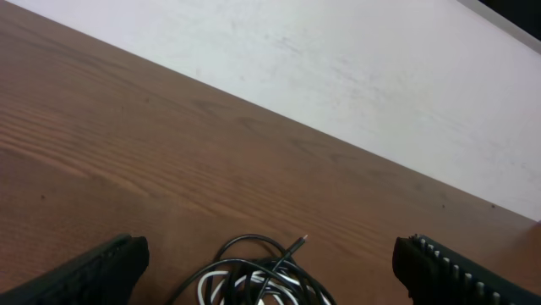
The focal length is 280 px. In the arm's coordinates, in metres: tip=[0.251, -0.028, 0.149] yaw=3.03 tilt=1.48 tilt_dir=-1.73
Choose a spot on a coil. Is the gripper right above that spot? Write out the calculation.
Coil: at (254, 275)
Going straight down, the gripper lands: below the picture
Gap right in the picture ~ 0.050 m
Gap up in the picture ~ 0.093 m
Picture right, in the arm's axes = (cos(yaw), sin(yaw)) = (cos(3.03), sin(3.03)) = (-0.994, 0.111)
Picture up, in the arm's axes = (-sin(yaw), cos(yaw)) = (-0.111, -0.994)
Move = gap right * picture right + gap up * picture up = 0.050 * (-0.994, 0.111) + 0.093 * (-0.111, -0.994) = (-0.060, -0.087) m
Goal = tip + move = (0.251, -0.028) + (-0.060, -0.087) = (0.191, -0.115) m
Length of the move = sqrt((-0.060)**2 + (-0.087)**2) = 0.106 m
Lined up (within 0.02 m)? 0.106 >= 0.02, so no
